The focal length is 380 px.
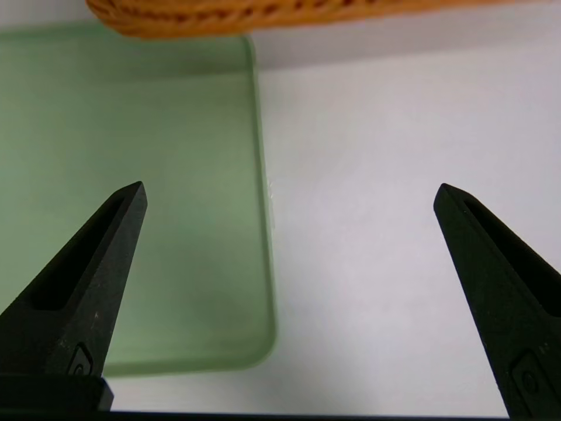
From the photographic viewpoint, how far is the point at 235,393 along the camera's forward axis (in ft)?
1.042

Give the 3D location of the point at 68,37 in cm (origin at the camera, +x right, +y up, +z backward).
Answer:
(-15.1, 12.3, -25.8)

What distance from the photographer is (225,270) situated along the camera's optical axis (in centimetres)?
29.7

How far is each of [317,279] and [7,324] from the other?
0.253 metres

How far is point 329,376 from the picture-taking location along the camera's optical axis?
1.046ft

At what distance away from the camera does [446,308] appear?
313 millimetres

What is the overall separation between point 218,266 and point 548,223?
10.14 inches

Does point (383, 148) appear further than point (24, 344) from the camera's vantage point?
Yes

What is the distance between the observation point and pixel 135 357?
30.6cm

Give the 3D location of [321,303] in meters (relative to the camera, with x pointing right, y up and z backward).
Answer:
(0.033, -0.075, -0.307)

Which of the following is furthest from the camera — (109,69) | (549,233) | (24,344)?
(549,233)

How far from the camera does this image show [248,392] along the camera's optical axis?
0.318 metres

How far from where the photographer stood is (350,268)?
0.303m

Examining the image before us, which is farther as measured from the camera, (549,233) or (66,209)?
(549,233)

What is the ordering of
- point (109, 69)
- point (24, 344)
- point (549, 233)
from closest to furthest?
1. point (24, 344)
2. point (109, 69)
3. point (549, 233)

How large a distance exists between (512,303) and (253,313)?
0.792 ft

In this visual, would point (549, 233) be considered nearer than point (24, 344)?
No

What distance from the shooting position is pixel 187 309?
0.986 feet

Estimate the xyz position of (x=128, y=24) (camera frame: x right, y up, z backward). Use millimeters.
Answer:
(-75, 92, -182)

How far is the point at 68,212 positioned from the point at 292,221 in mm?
173

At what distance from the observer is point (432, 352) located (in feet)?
1.047

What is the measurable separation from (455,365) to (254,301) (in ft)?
0.579

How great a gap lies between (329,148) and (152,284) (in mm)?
174
